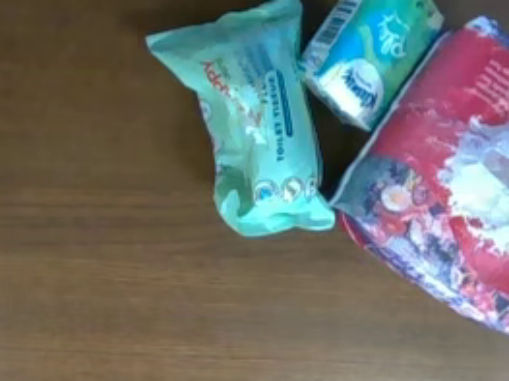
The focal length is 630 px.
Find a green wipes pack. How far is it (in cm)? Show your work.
Pixel: (233, 55)
Edges: (223, 16), (257, 234)
Span in the image = sqrt((257 - 223)^2 + (234 - 16)^2) = 221 px
Physical span: about 11.5 cm
Distance from the camera = focal length * physical span / span in the image = 630 * 11.5 / 221 = 32.8 cm
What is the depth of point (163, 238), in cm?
36.4
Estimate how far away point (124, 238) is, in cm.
36.1
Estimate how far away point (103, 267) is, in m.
0.36
